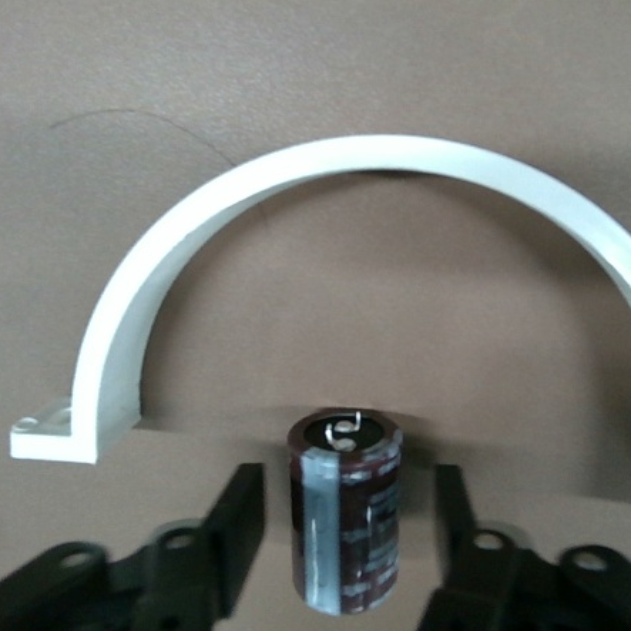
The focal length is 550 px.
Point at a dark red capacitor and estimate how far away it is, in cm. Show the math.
Location: (345, 514)
Opposite edges: (292, 511), (398, 511)
Size in the image = 398 - 292 = 106 px
Actual size ≈ 2.7 cm
Distance from the camera = focal length × actual size / size in the image = 550 × 2.7 / 106 = 14.0 cm
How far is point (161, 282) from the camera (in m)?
0.146
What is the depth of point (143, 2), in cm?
13.8
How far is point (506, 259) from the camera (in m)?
0.144
